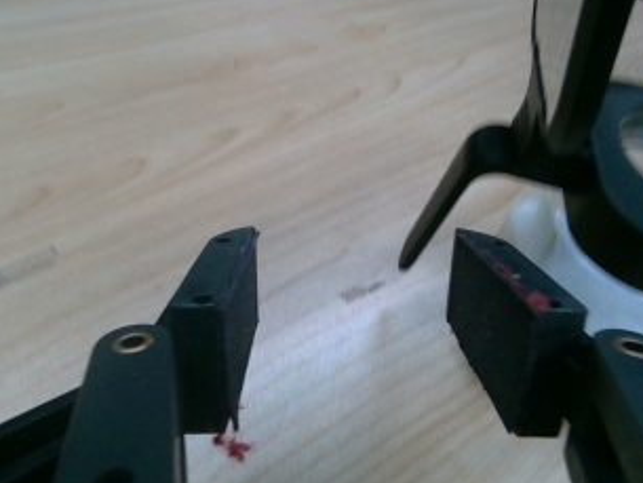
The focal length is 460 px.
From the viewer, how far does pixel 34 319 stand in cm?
15.2

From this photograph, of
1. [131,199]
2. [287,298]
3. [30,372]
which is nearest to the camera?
[30,372]

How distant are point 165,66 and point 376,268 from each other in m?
0.183

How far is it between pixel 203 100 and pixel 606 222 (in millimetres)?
210

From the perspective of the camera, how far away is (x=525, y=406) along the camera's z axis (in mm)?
75

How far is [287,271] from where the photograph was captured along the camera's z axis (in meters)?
0.179

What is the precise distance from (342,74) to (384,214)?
123 mm

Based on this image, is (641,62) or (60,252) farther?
(641,62)

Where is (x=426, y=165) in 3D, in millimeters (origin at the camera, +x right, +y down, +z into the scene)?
(53, -39, 234)

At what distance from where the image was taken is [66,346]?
148 millimetres

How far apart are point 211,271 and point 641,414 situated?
6.5 centimetres

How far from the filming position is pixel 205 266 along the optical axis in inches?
3.26

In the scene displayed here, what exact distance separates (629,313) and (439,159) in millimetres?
151

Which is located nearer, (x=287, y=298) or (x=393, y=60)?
(x=287, y=298)

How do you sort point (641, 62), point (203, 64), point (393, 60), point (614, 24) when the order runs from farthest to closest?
point (641, 62)
point (393, 60)
point (203, 64)
point (614, 24)

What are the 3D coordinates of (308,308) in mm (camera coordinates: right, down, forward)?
(-5, 25, 169)

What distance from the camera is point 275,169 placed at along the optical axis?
0.718 feet

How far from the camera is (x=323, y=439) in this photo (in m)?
0.138

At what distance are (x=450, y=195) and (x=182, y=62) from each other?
0.211 meters

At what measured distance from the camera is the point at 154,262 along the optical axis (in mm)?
174

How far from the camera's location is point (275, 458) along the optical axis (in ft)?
0.436

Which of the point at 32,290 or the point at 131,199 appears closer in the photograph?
the point at 32,290

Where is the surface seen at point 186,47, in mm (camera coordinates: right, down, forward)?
(-86, -123, 287)
